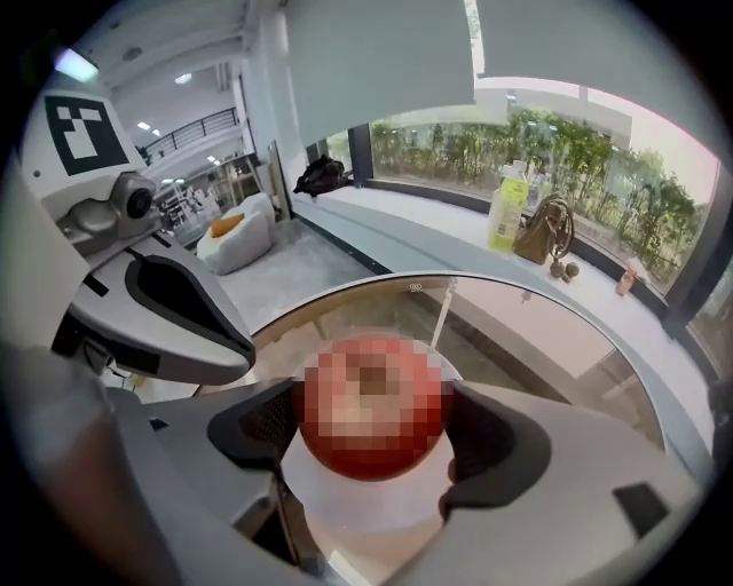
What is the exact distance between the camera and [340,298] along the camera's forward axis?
238 millimetres

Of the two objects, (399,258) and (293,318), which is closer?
(293,318)

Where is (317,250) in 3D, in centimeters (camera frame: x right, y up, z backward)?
(-43.5, 39.3, -142.9)

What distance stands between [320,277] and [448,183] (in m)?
0.963

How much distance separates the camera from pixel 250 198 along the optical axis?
4.685ft

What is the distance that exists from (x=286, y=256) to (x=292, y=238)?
37.5 cm

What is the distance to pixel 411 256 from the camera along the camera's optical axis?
0.728 meters

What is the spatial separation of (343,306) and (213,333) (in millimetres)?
158

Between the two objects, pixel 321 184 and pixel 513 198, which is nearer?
pixel 513 198

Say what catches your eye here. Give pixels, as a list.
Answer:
- small white plate (344,498)
- red apple (372,404)

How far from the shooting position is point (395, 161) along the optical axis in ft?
3.250

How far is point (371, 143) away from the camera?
39.58 inches

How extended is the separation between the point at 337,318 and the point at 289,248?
61.75 inches

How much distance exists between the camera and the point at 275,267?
52.61 inches

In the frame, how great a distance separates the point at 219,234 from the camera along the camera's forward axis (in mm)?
1384

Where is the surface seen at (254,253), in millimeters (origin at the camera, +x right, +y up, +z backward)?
(-1039, 386, -1396)

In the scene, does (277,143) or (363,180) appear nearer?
(363,180)

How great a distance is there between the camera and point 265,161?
2314mm
